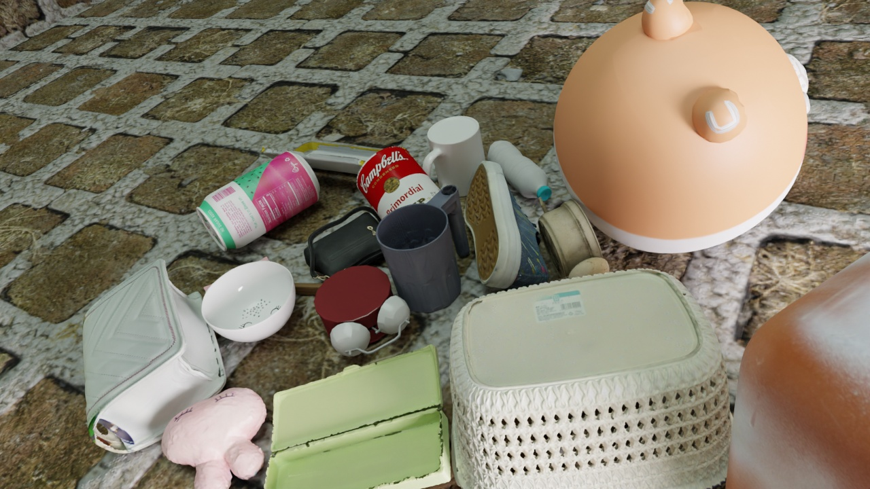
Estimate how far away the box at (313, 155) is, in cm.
99.7
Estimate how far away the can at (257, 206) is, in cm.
92.0
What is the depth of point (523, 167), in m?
0.855
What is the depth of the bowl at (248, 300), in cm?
76.9
